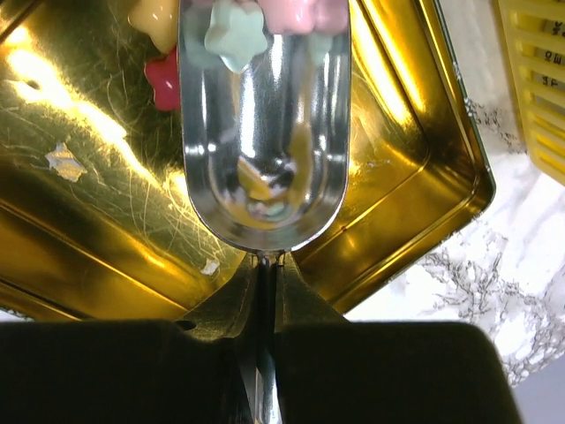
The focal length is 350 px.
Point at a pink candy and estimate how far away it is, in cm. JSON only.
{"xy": [287, 17], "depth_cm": 10.3}
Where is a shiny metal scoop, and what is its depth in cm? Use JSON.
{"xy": [266, 127], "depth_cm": 11.7}
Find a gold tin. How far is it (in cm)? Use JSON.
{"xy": [104, 238], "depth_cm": 16.8}
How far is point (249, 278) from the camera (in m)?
0.108
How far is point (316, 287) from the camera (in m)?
0.184
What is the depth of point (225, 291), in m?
0.098
